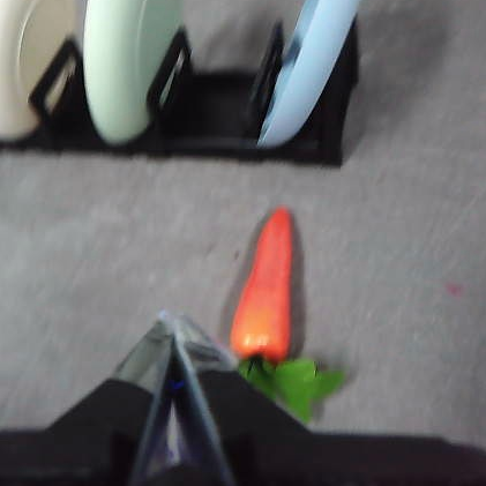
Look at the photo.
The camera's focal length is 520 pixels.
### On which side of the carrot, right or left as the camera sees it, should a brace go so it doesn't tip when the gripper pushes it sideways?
right

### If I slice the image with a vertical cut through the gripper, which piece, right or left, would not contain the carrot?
left

